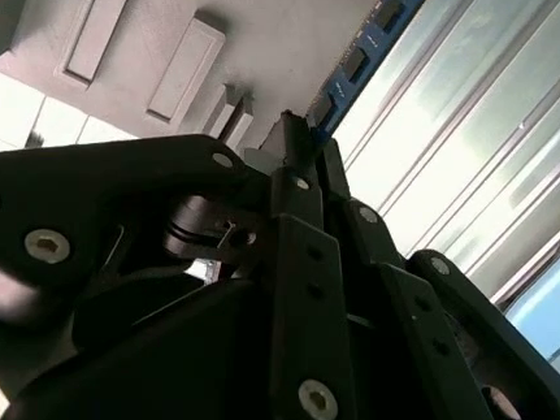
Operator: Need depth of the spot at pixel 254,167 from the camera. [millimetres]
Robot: 131 millimetres
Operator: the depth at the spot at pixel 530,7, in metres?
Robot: 0.259 metres
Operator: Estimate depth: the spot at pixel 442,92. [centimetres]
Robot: 28.0 centimetres
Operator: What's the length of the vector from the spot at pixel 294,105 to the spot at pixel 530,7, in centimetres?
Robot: 13.0 centimetres
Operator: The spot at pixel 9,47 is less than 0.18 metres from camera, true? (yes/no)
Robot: No
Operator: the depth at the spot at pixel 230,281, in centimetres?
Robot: 9.2 centimetres
